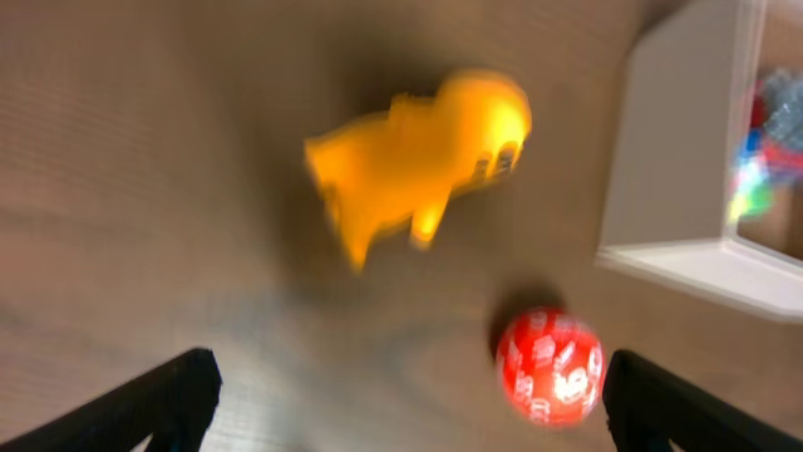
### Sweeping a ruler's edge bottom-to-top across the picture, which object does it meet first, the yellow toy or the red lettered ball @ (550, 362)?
the red lettered ball

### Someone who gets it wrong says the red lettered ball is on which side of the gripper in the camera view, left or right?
left

